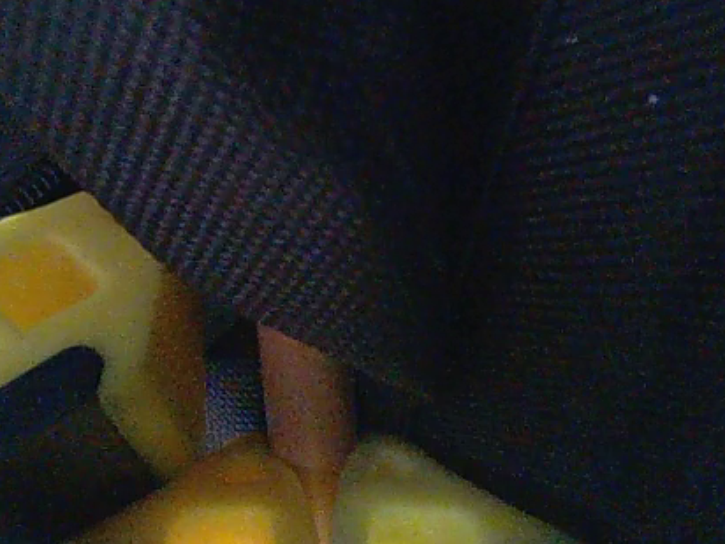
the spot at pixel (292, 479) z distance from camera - 8 cm.
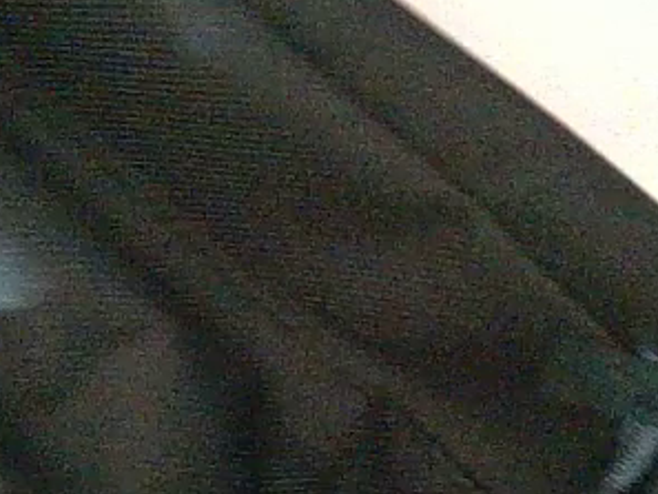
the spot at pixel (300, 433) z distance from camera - 20 cm.
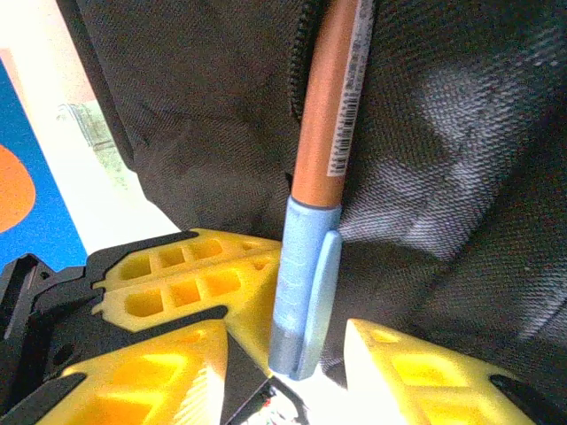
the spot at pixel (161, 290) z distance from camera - 10 cm.
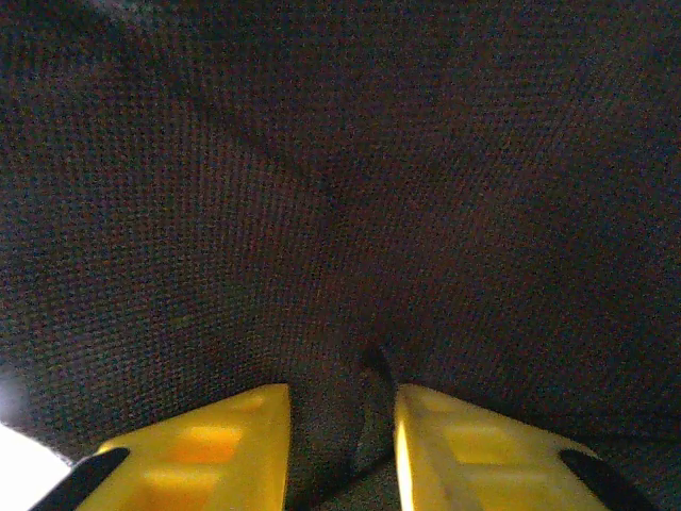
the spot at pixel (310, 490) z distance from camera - 10 cm.
